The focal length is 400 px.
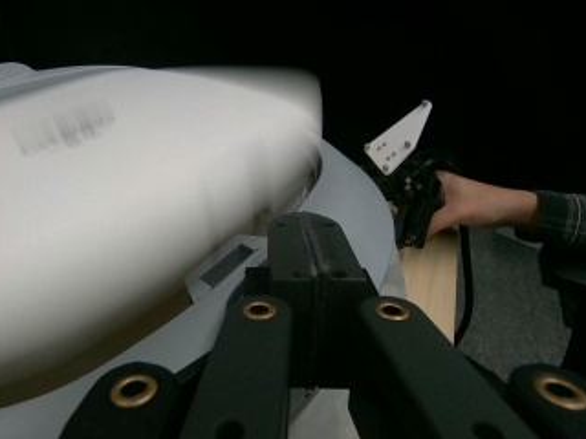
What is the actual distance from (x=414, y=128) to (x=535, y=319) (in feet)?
3.81

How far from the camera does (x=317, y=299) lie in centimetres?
8.3

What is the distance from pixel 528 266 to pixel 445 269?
1.21 metres

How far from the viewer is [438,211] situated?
472 mm

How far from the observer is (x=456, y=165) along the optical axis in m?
0.48

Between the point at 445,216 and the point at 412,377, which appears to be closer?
the point at 412,377

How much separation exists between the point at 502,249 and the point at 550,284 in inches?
46.39

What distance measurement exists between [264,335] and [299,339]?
0.02 meters

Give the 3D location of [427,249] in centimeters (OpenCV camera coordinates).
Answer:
(16.7, 3.8, 50.9)

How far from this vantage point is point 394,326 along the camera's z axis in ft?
0.23

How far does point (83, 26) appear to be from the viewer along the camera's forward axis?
81.2 centimetres

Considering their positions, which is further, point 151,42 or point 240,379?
point 151,42

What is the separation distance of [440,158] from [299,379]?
405 millimetres

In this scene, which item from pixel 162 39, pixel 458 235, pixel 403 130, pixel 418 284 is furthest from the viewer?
pixel 162 39

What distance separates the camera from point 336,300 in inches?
3.26

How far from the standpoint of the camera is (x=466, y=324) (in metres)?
0.61

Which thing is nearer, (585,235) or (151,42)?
(585,235)

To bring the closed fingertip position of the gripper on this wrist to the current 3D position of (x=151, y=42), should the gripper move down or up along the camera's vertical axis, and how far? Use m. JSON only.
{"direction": "up", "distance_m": 0.363}

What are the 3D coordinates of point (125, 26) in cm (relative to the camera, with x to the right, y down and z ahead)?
(-34.0, -39.2, 78.1)

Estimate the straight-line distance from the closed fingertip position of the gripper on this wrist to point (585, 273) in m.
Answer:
0.47

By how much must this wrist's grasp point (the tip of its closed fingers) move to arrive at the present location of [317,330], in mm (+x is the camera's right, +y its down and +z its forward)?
(3, 16, -30)

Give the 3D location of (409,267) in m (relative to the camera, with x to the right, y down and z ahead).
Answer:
(0.137, 0.058, 0.481)

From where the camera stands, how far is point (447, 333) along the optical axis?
413mm

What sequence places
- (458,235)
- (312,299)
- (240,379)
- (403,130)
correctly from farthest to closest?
1. (458,235)
2. (403,130)
3. (312,299)
4. (240,379)

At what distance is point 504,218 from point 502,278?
1.09m

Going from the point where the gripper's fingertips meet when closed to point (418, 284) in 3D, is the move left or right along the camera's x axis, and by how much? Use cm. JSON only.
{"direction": "right", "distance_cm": 14.0}

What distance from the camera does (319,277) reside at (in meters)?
0.08
